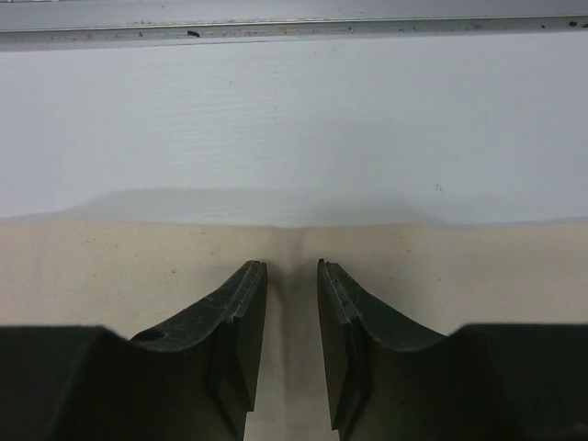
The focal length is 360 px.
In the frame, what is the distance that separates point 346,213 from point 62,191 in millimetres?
139

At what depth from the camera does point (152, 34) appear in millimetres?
202

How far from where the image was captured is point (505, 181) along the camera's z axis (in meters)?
0.177

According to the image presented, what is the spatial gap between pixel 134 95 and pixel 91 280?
0.315ft

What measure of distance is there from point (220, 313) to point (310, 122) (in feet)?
0.403

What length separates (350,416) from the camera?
0.250 ft

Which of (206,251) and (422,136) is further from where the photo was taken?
(422,136)

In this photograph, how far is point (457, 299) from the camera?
16.0 centimetres

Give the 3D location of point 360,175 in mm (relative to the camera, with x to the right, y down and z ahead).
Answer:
(34, -22, 178)

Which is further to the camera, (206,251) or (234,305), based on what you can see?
(206,251)

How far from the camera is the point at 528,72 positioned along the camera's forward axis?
0.188 m

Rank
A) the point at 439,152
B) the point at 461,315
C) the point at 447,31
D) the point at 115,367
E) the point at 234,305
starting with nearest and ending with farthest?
the point at 115,367, the point at 234,305, the point at 461,315, the point at 439,152, the point at 447,31

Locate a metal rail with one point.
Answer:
(276, 23)

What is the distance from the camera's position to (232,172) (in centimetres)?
17.8

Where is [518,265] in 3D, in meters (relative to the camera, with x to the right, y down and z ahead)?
(0.104, 0.021, 0.164)

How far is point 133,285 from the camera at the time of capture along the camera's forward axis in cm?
16.0

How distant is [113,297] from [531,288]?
188mm

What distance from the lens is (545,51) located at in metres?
0.190
